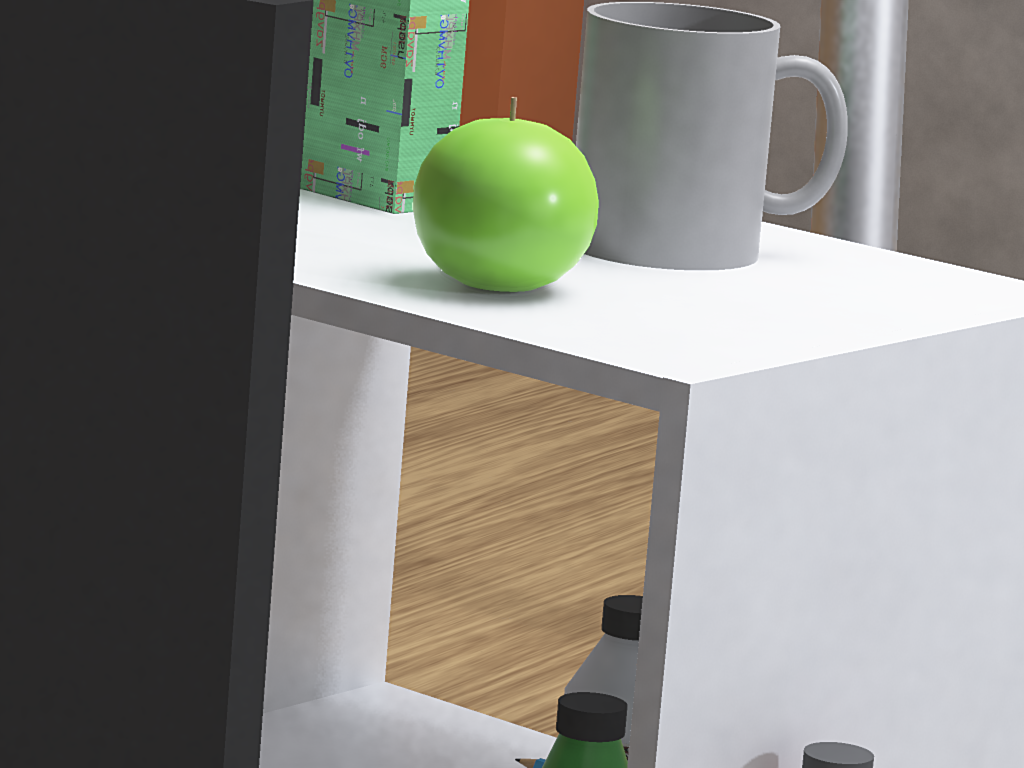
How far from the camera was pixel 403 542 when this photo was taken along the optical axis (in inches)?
105.94

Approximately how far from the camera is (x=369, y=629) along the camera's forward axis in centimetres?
233.7

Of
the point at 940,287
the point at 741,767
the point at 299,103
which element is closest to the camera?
the point at 299,103

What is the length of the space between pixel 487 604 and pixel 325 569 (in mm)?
287

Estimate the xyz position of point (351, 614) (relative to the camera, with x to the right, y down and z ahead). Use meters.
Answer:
(-0.085, 0.122, 2.322)

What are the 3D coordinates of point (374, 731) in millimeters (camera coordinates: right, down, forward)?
(-71, 179, 2268)

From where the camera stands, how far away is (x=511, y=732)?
228.5 cm

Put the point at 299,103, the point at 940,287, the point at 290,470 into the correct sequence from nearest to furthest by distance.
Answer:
the point at 299,103
the point at 940,287
the point at 290,470

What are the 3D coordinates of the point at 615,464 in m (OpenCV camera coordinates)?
(0.069, 0.054, 2.928)

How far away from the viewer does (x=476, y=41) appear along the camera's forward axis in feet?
11.984

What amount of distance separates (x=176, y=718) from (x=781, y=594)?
0.551 m

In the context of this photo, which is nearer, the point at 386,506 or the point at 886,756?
the point at 886,756

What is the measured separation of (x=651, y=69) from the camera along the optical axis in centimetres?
200.4

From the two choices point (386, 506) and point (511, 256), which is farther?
point (386, 506)

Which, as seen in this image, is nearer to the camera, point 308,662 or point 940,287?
point 940,287

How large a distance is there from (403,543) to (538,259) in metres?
0.795

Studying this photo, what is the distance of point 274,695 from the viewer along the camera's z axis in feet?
7.503

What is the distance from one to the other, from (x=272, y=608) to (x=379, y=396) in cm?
12.6

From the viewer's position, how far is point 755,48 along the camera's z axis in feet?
6.606

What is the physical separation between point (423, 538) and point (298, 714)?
42.9 cm

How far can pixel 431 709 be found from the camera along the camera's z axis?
7.589 ft

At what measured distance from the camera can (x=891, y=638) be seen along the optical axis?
1.950 metres

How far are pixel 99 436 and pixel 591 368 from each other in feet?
1.588
